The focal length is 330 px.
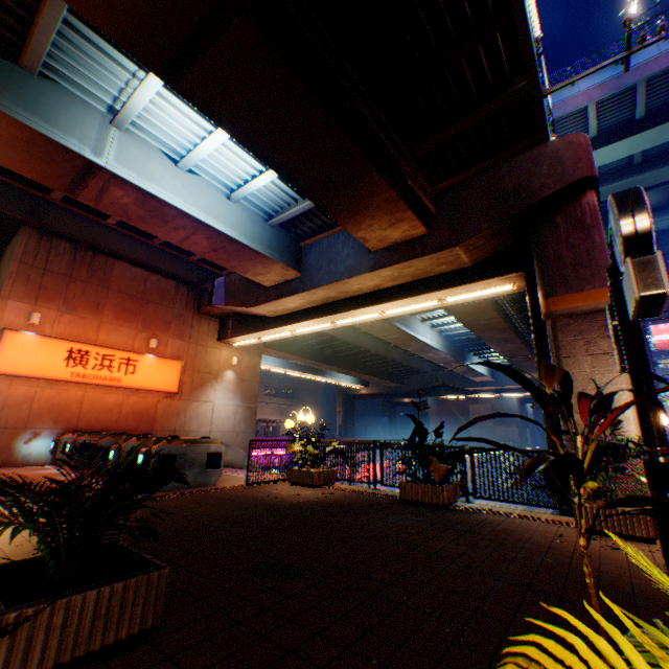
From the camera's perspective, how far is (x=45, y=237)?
1338 centimetres

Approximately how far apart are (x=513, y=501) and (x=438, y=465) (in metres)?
1.94

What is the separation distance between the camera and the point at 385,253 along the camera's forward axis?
11.3m

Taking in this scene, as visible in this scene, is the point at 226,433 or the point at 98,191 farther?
the point at 226,433

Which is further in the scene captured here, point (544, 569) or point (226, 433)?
point (226, 433)

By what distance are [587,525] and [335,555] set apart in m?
4.42

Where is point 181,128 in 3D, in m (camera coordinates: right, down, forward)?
(-4.08, -5.50, 8.91)

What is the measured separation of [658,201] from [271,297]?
43.4 metres

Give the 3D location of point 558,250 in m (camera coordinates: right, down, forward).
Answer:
(5.79, -2.17, 8.63)

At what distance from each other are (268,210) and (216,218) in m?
2.10

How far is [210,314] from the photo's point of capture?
1859cm

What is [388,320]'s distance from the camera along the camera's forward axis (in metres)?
19.4

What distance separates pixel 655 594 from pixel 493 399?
47834 millimetres

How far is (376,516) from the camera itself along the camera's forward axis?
624 cm

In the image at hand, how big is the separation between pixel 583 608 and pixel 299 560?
2.90 m

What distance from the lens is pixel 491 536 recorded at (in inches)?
206

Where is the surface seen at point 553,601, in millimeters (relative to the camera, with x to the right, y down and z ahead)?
(2109, 2572, 3221)

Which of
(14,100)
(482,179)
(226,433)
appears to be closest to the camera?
(14,100)

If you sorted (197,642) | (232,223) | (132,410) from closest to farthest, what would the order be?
(197,642)
(232,223)
(132,410)

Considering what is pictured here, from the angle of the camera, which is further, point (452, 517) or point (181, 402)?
point (181, 402)

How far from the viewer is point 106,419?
14.1m

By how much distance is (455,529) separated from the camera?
557 centimetres

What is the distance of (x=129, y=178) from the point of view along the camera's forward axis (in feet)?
28.7
